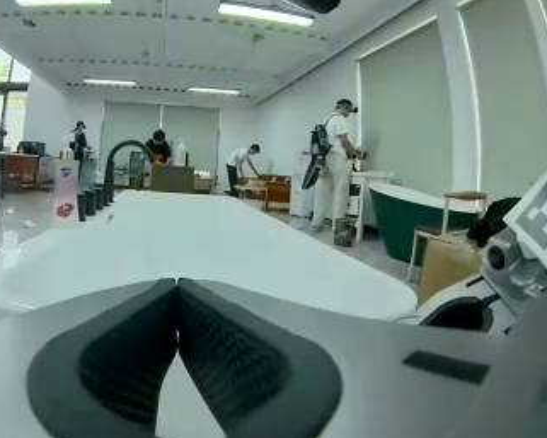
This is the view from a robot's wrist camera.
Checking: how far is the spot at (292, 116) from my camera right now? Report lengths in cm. 521.3 cm
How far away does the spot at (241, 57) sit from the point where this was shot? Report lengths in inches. 157.9 in
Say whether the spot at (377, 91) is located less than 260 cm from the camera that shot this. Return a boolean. False
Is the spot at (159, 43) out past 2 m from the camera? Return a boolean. True
